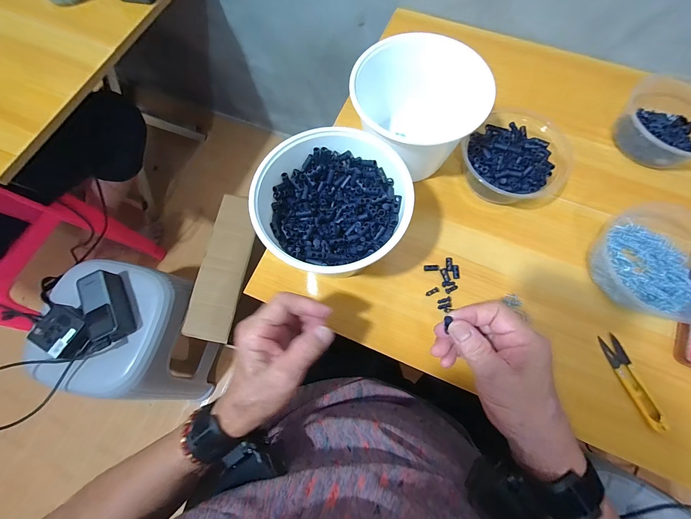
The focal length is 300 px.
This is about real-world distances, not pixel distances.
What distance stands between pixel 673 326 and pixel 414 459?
1.211 feet

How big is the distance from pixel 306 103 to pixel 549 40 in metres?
0.60

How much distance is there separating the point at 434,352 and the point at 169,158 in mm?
1119

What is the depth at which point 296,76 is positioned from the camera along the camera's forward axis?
0.82m

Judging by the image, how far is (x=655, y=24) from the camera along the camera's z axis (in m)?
0.46

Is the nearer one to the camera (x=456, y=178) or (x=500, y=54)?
(x=456, y=178)

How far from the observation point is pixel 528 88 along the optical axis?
516 millimetres

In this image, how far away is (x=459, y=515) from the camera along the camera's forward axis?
10.56 inches

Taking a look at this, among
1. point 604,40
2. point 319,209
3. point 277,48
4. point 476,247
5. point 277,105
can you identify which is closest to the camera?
point 319,209

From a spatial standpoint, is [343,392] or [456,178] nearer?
[343,392]

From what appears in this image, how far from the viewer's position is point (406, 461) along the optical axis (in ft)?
0.96

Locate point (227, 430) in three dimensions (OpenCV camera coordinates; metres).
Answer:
(-0.106, 0.153, 0.265)

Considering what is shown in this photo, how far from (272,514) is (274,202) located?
0.964ft

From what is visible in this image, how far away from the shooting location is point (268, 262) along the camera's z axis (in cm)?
40.1

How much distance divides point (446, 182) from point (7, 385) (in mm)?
843

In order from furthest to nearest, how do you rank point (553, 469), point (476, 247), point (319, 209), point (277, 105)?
point (277, 105), point (476, 247), point (319, 209), point (553, 469)

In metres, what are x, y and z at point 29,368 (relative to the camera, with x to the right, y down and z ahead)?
(-0.586, 0.203, 0.549)

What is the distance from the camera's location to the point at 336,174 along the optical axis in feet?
1.19

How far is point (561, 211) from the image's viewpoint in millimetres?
420

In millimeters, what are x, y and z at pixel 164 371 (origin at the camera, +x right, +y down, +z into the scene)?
(-386, 238, 632)

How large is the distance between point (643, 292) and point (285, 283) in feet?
1.49

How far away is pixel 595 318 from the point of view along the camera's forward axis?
372mm

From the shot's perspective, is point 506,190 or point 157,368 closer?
point 506,190
